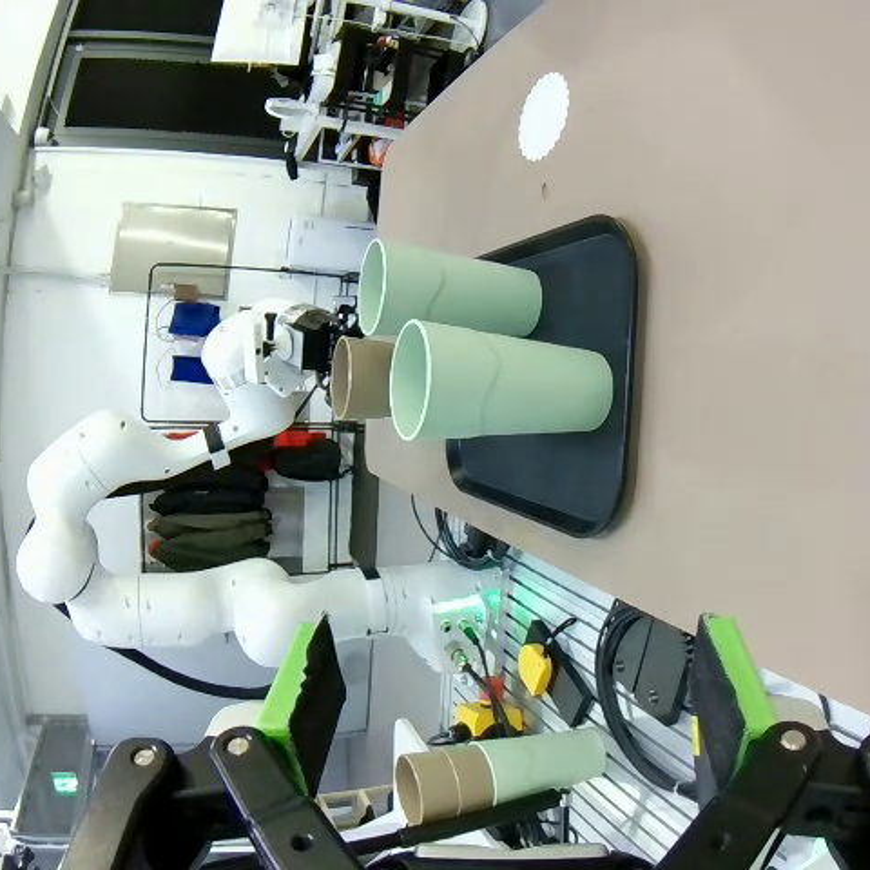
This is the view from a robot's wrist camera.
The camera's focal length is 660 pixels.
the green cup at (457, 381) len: 7 inches.
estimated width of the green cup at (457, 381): 3 inches.
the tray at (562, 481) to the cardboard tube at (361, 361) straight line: 9 inches.
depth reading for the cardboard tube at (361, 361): 24 inches.
